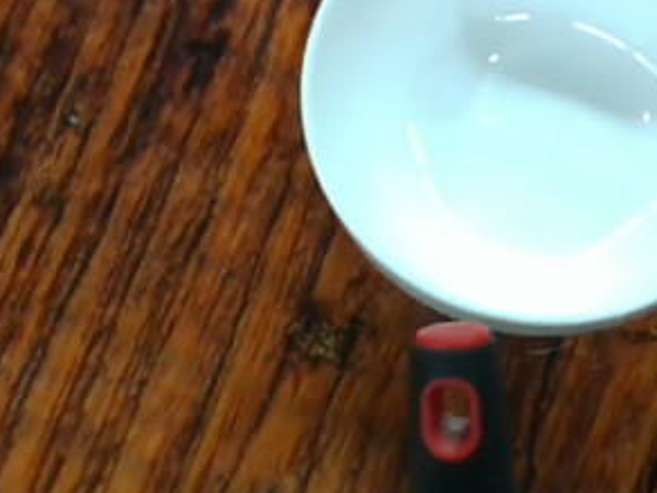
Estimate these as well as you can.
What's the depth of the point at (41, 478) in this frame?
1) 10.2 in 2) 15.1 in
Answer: 2)
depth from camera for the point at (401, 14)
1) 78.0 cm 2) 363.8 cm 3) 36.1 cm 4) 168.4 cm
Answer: 3)
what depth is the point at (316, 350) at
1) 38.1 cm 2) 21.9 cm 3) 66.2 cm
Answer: 1)
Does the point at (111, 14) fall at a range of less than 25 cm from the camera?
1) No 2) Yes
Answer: 1)
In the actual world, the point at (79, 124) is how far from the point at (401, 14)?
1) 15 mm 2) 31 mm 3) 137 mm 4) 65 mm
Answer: 3)
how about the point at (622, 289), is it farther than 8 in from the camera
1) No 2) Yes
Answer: 2)
